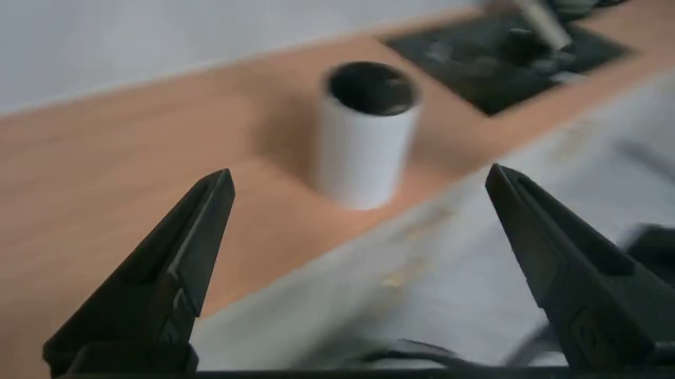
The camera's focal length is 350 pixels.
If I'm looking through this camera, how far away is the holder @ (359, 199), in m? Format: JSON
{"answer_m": 0.563}
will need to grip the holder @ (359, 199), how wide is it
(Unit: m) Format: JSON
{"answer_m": 0.130}
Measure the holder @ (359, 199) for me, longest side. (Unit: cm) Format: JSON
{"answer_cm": 23.3}
